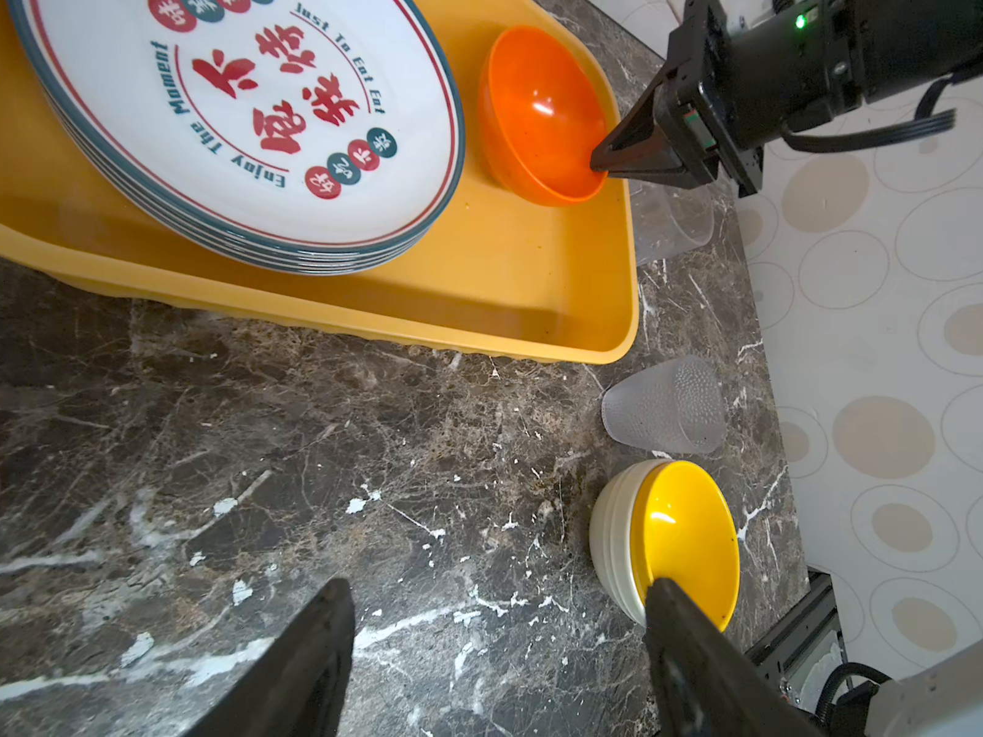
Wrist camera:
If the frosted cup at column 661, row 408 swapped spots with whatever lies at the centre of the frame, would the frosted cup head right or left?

left

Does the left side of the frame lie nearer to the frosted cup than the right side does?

no

